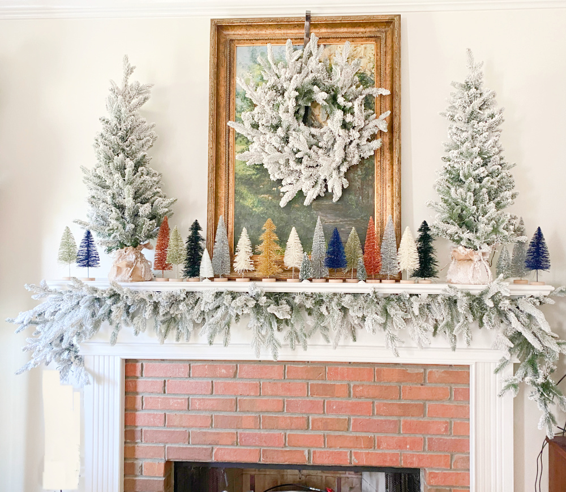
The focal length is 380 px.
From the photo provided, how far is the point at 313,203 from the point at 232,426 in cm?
98

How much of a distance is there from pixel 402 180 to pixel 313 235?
1.47 feet

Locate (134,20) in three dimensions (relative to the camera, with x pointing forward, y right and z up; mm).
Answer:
(1686, -661, 1009)

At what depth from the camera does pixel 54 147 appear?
169 cm

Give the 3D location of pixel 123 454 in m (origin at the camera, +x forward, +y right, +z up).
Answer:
(1.56, -0.66, -0.86)

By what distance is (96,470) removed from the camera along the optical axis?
1540 millimetres

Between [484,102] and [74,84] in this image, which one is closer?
[484,102]

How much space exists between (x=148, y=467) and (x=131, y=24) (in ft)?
6.27

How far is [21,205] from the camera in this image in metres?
1.69

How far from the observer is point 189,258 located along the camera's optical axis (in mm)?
1509

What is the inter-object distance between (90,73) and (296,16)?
3.13ft

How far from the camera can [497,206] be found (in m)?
1.42

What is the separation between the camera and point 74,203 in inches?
66.1

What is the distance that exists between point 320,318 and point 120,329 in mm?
810

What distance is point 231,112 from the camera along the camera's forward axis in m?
1.63

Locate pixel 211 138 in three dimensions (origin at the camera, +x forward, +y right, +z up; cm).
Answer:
(160, -30, 46)

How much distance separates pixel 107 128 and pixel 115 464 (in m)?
1.36

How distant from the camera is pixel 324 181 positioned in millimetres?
1574

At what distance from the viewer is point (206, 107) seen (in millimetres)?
1659

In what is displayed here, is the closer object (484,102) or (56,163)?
(484,102)
